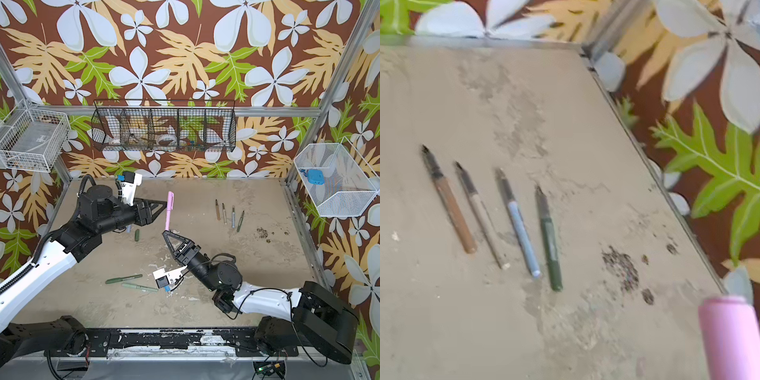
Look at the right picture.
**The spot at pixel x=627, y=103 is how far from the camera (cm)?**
~90.0 cm

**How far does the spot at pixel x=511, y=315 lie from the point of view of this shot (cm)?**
~52.7 cm

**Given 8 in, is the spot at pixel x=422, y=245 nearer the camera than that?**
No

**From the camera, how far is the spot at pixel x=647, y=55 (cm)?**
~85.6 cm

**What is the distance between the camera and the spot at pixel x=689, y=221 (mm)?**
~848 mm

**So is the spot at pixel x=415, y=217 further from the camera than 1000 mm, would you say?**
No

